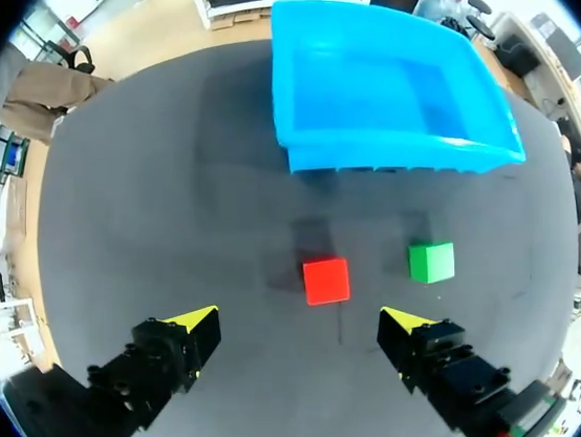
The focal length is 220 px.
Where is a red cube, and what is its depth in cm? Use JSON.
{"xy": [326, 281], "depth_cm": 14.6}
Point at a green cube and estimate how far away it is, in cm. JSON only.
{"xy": [431, 262], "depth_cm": 14.7}
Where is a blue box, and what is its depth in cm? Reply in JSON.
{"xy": [392, 152], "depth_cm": 13.6}
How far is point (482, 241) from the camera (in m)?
0.18
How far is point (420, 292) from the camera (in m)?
0.17
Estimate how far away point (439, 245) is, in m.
0.15
